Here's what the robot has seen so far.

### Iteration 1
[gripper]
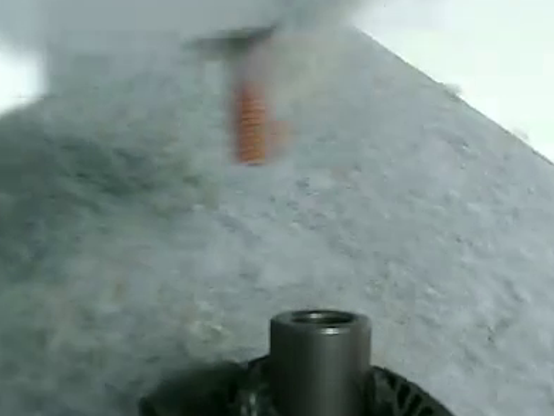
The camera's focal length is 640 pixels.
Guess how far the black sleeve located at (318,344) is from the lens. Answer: 0.111 m
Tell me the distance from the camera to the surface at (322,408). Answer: 0.111 m
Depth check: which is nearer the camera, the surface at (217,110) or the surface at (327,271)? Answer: the surface at (327,271)
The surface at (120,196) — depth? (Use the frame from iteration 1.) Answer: 0.287 m

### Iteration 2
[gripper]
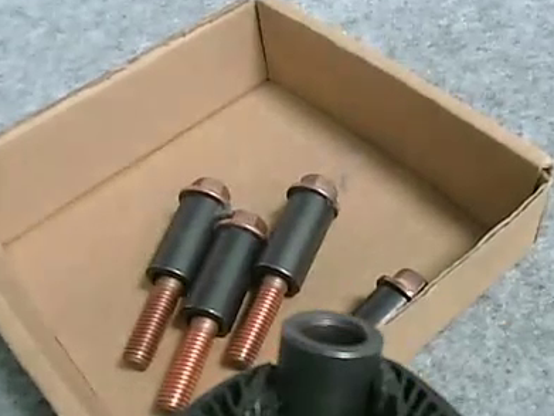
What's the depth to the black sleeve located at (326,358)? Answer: 0.110 m
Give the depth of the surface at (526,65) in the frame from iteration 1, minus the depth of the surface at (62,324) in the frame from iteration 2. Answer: 0.209 m
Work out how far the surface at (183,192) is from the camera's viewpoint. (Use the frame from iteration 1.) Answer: 0.300 m
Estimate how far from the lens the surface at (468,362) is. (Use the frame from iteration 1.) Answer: 0.267 m
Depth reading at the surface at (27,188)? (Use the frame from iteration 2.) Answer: 0.253 m
